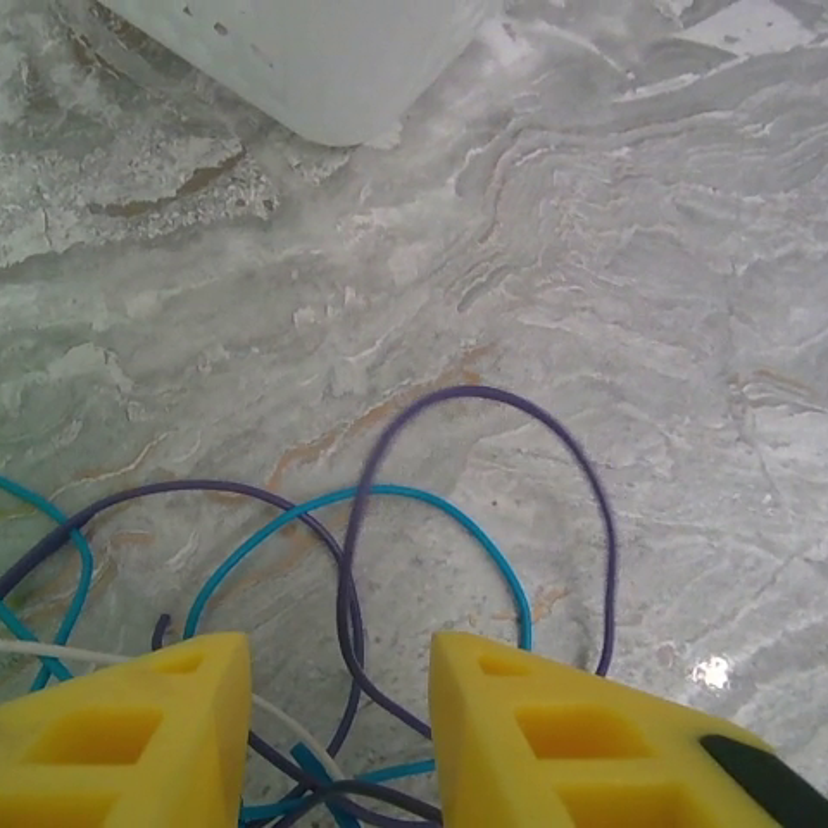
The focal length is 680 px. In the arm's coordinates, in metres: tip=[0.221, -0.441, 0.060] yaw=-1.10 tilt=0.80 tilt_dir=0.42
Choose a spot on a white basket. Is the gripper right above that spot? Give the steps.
White basket: pixel (333, 68)
Going straight down, the gripper lands at: (330, 668)
Error right in the picture ≈ 0.000 m
Error up in the picture ≈ 0.106 m
Picture right, in the arm's axes = (cos(yaw), sin(yaw)) = (cos(-1.10), sin(-1.10)) = (0.454, -0.891)
Picture up, in the arm's axes = (-sin(yaw), cos(yaw)) = (0.891, 0.454)
Move = error right · picture right + error up · picture up = 0.000 · (0.454, -0.891) + 0.106 · (0.891, 0.454) = (0.094, 0.048) m
New position = tip + move = (0.221, -0.441) + (0.094, 0.048) = (0.315, -0.393) m
Distance to move = √(0.094² + 0.048²) = 0.106 m
Lined up (within 0.02 m)? 0.106 ≥ 0.02, so no
